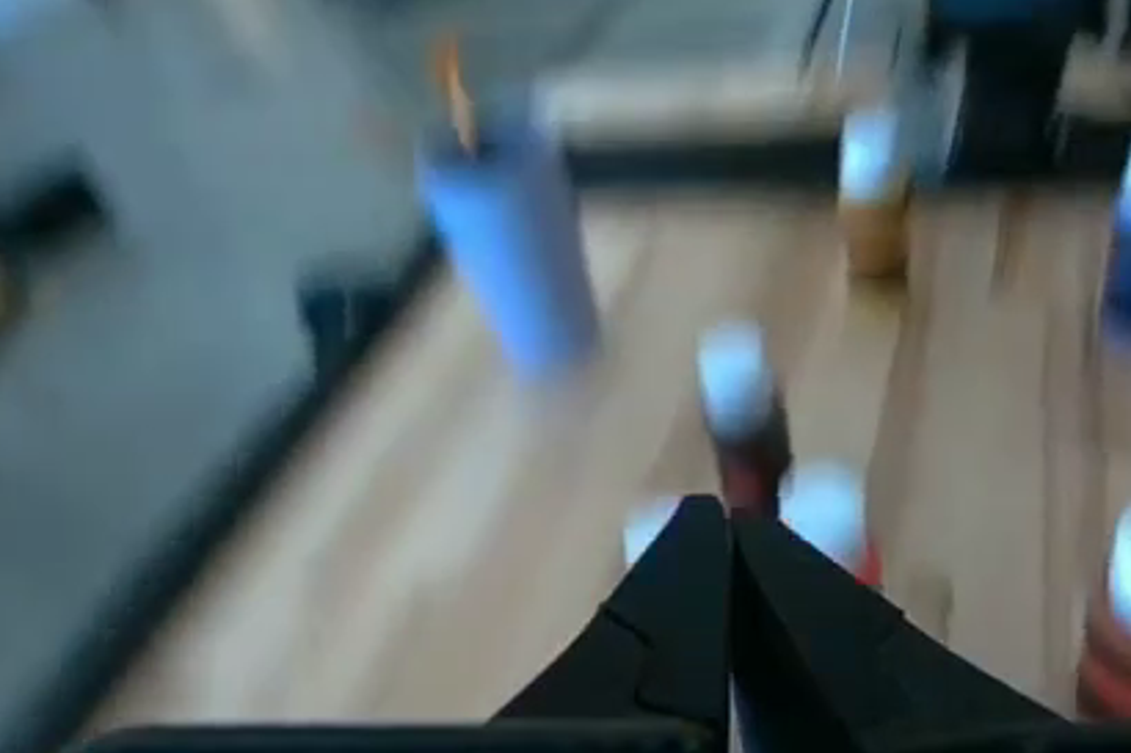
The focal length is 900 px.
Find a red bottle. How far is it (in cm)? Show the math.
Location: (740, 393)
Edge pixels: (706, 429), (782, 411)
Apparent size = sqrt((782 - 706)**2 + (429 - 411)**2) = 78 px
Actual size ~ 3.0 cm
Distance = focal length * actual size / apparent size = 900 * 3.0 / 78 = 34.6 cm
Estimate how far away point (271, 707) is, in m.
0.39
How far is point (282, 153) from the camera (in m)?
3.00
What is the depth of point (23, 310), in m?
2.59
